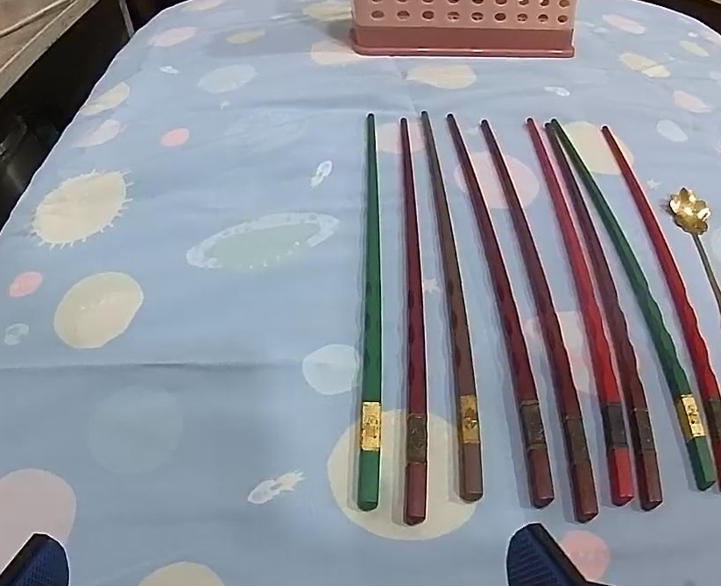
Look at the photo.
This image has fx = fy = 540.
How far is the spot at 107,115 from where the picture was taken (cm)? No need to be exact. 36 centimetres
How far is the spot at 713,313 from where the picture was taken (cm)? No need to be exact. 23 centimetres
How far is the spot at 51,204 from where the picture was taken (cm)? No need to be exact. 30 centimetres
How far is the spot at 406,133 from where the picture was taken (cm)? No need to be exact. 32 centimetres
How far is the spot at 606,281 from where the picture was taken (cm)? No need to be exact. 24 centimetres
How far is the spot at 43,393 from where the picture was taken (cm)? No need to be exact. 21 centimetres
